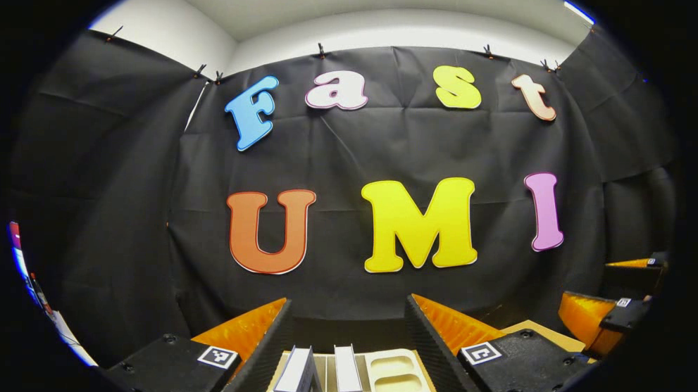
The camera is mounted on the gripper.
Comparing the spot at 224,239 and the spot at 470,251, the more distant object is the spot at 224,239.
From where the picture was taken, the spot at 203,274 is about 598mm away.
From the lens, the spot at 323,328 is about 554mm away.
The camera sees the spot at 426,358 at a depth of 85mm.
